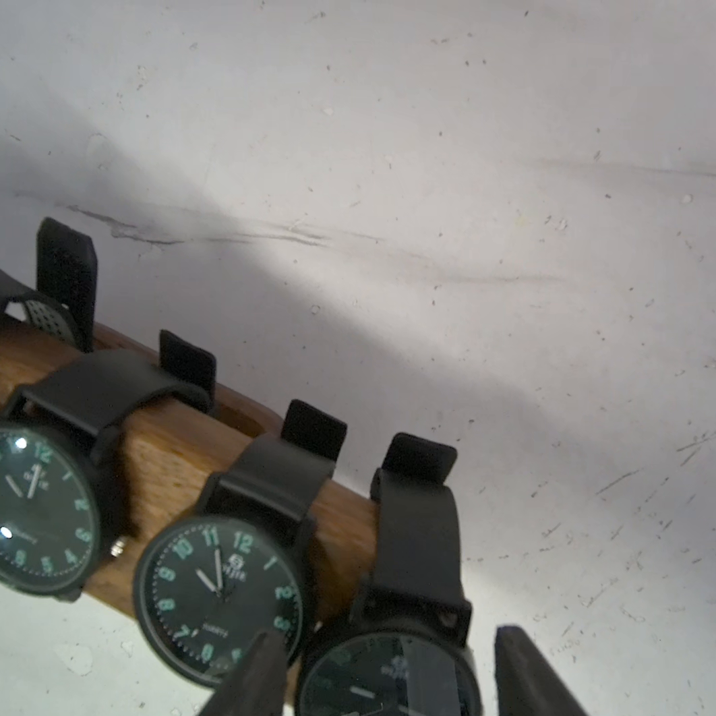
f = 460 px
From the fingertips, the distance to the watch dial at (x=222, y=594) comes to 3.7 cm.
